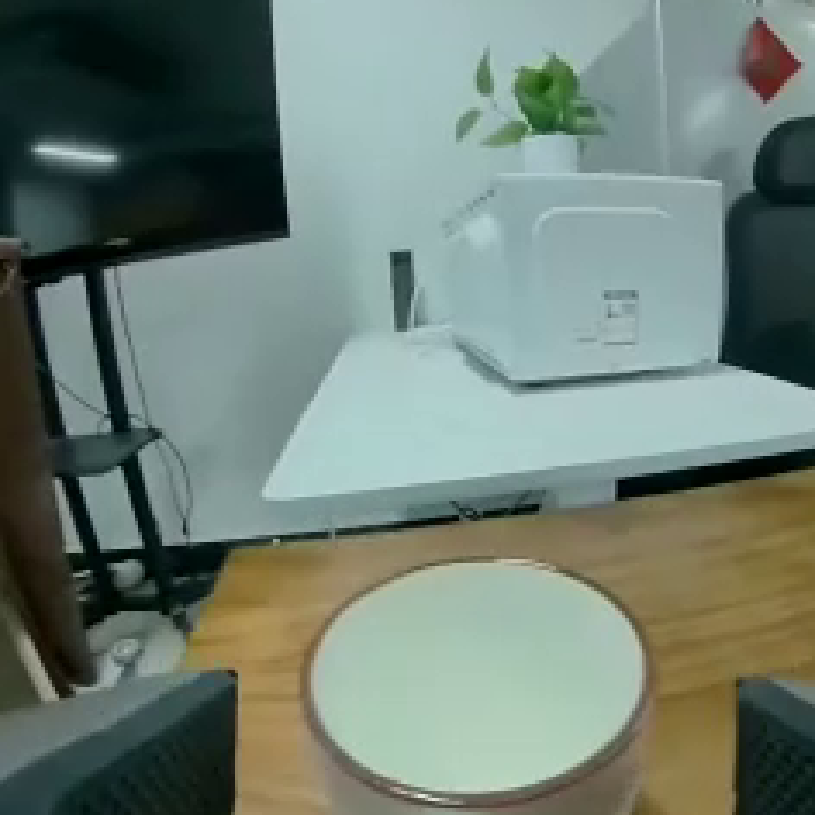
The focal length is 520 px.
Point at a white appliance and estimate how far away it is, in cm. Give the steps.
Location: (571, 274)
Edges: (583, 174), (583, 374)
Apparent size = 374 − 174 = 200 px
Real size ≈ 23.7 cm
Distance = focal length × real size / apparent size = 520 × 23.7 / 200 = 61.6 cm
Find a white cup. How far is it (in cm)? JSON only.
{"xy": [478, 699], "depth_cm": 9.3}
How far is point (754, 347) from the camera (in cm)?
96.1
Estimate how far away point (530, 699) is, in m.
0.091
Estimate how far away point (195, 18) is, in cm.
75.2
